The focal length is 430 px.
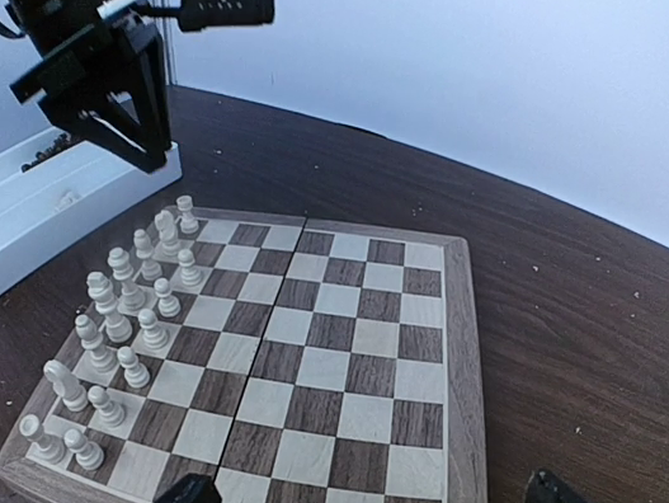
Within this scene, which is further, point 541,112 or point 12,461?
point 541,112

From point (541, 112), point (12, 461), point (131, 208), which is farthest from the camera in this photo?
point (541, 112)

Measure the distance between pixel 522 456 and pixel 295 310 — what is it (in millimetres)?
181

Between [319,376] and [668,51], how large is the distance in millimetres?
496

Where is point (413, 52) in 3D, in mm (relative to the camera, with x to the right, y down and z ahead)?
(104, -274, 542)

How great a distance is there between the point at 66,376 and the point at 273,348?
0.131 metres

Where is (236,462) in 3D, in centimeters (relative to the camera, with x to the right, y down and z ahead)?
(-5.3, 11.1, 20.6)

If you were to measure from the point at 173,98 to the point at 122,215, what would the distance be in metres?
0.408

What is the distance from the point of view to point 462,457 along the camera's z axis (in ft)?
0.688

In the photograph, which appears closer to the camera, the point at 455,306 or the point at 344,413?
the point at 344,413

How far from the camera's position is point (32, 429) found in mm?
179

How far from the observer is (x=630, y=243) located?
42.1cm

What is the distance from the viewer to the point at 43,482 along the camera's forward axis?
0.182m

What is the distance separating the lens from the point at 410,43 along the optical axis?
0.537 metres

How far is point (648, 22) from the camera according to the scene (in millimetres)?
344

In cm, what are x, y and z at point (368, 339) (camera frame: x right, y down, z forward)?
(2.2, 5.8, 27.7)

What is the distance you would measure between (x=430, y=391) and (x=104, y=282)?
212 millimetres

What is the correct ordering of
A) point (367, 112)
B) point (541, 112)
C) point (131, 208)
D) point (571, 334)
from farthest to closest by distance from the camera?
point (367, 112) > point (541, 112) > point (131, 208) > point (571, 334)

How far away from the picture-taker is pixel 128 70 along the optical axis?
20.6 cm

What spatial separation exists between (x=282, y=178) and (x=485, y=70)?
0.291m

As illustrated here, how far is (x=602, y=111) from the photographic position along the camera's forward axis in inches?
16.86

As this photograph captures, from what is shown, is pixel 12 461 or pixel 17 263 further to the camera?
pixel 17 263

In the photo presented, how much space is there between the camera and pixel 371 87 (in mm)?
607
